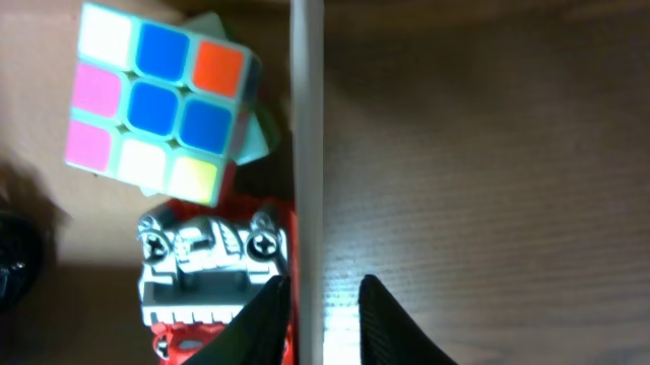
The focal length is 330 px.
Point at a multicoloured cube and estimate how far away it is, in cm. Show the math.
Pixel: (164, 133)
Opposite edges: (165, 193), (184, 27)
Size in the image = sqrt((184 - 165)^2 + (193 - 27)^2) = 167 px
Actual size ≈ 5.6 cm
Distance = focal length * actual size / size in the image = 330 * 5.6 / 167 = 11.1 cm
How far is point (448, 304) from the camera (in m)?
0.182
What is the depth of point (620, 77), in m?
0.156
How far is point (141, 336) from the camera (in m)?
0.193
